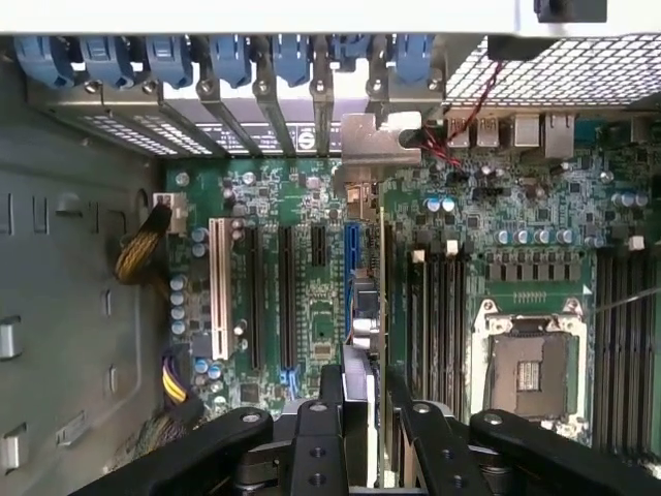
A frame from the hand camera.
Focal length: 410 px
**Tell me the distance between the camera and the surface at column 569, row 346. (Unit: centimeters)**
approx. 26.3 centimetres

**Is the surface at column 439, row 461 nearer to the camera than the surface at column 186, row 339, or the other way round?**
the surface at column 439, row 461

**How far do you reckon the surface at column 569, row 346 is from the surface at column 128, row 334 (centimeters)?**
approx. 27.0 centimetres

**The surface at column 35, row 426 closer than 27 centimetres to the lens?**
yes

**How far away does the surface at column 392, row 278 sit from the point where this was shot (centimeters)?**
approx. 25.9 centimetres

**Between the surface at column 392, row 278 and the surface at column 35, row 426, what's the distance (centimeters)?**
approx. 19.1 centimetres

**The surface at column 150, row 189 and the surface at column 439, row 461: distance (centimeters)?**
approx. 22.8 centimetres

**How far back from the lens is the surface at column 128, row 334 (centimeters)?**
approx. 21.9 centimetres

